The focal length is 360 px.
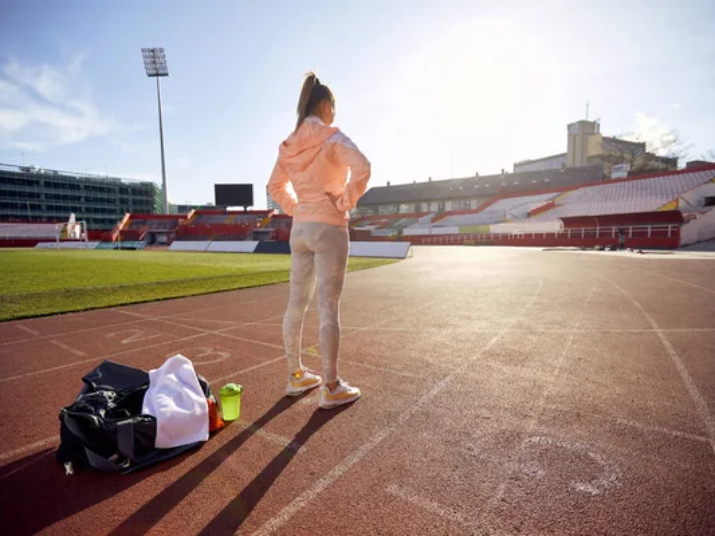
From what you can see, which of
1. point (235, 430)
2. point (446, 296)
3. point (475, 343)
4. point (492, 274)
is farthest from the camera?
point (492, 274)

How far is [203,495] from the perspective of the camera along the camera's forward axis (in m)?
2.03

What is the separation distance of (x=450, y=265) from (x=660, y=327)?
10.8m

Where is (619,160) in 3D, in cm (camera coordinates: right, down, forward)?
(4340, -1792, 5980)

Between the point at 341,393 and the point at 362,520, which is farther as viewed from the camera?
the point at 341,393

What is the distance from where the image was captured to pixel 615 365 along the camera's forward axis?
158 inches

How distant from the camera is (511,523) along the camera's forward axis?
1775 millimetres

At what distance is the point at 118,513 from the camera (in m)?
1.90

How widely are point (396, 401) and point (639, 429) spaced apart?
5.92 feet

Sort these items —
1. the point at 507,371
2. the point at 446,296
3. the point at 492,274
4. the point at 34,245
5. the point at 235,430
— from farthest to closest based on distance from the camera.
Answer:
the point at 34,245, the point at 492,274, the point at 446,296, the point at 507,371, the point at 235,430

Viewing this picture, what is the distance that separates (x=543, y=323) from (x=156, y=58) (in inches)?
2406

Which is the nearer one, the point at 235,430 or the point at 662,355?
the point at 235,430

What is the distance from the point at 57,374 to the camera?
3.89 m

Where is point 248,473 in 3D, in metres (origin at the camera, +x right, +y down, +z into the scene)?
(-0.67, 1.26, 2.22)

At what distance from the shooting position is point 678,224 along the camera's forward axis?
29160 millimetres

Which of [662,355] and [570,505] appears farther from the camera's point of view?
[662,355]

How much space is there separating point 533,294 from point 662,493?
24.0ft

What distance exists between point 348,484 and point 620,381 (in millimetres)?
3035

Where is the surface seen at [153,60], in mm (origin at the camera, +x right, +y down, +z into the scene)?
(-28126, -28578, 49797)

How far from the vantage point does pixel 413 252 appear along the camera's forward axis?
28.7 m

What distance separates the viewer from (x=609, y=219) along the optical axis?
1309 inches

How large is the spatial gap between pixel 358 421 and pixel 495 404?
3.98 ft

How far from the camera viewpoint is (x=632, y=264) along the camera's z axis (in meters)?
15.7
